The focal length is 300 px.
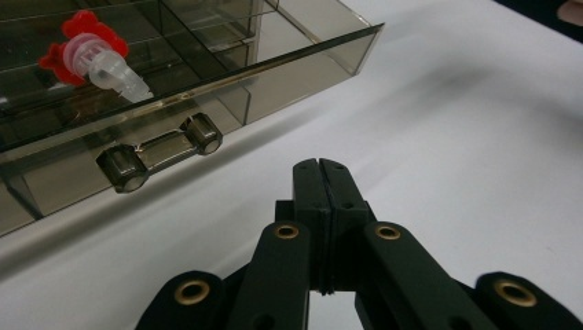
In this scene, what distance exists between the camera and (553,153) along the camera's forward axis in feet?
0.891

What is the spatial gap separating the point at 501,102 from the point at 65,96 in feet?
1.215

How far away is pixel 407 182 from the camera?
215 mm

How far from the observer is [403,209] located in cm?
19.9

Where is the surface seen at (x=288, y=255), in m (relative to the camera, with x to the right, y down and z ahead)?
(-0.001, 0.019, 0.064)

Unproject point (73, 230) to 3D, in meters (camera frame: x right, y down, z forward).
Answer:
(-0.111, 0.033, 0.151)

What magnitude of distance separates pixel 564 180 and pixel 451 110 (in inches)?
4.19

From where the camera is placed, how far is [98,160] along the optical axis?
0.276 feet

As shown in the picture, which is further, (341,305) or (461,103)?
(461,103)

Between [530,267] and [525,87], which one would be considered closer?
[530,267]

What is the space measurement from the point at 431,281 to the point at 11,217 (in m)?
0.103

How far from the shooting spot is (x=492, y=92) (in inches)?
12.45

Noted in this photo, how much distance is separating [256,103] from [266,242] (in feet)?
0.216

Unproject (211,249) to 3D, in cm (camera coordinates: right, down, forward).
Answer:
(-4.3, 4.5, 15.8)

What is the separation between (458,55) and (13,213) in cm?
41.3

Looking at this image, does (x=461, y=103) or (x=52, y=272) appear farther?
(x=461, y=103)

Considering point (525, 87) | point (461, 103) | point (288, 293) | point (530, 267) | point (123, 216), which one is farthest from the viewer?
point (525, 87)

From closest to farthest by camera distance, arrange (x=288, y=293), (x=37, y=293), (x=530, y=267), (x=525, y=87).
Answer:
1. (x=288, y=293)
2. (x=37, y=293)
3. (x=530, y=267)
4. (x=525, y=87)

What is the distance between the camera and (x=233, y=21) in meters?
0.193

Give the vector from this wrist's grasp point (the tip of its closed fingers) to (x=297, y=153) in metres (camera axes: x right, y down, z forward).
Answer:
(-0.005, -0.016, 0.098)

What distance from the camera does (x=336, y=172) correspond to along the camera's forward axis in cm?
9.6

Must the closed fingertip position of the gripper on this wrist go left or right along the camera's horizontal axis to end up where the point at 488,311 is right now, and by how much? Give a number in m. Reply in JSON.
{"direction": "right", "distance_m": 0.026}

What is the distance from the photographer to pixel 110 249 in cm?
14.8

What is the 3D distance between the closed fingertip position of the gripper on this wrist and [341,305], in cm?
7.7

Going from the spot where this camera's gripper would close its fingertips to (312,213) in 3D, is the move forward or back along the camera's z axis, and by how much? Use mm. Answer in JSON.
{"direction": "back", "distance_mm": 35}

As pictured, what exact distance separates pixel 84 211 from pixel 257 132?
115 mm

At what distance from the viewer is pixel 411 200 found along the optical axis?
0.675ft
